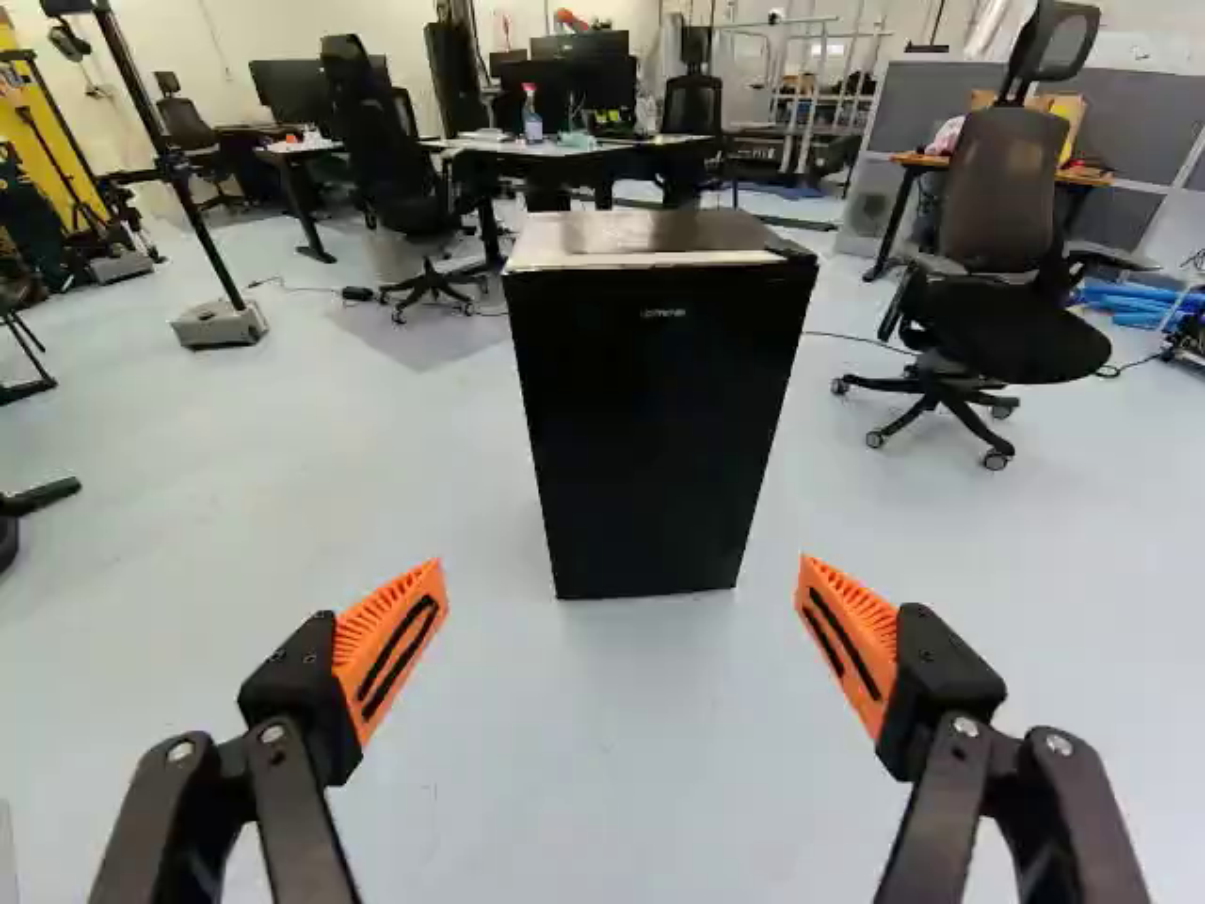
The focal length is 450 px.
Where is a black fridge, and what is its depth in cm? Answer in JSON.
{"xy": [661, 422], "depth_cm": 80.0}
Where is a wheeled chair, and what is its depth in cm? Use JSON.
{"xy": [1000, 349], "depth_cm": 126.2}
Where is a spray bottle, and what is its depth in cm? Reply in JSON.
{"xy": [531, 119], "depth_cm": 215.7}
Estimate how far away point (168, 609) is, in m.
1.11
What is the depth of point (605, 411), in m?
0.78
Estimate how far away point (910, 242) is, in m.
3.12
